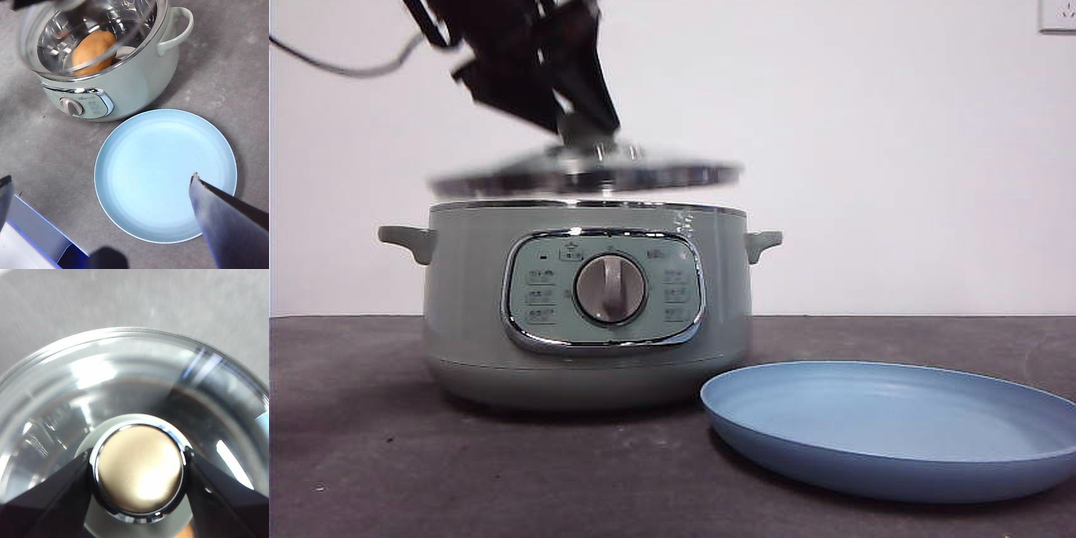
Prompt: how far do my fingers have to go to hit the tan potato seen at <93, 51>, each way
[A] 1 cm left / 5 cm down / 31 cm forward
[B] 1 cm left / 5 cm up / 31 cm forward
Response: B

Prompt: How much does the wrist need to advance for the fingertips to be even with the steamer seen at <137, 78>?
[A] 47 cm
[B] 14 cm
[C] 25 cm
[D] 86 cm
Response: C

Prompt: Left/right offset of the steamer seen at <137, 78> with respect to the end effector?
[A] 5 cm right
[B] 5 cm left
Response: A

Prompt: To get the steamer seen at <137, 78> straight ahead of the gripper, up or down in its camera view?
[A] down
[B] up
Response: B

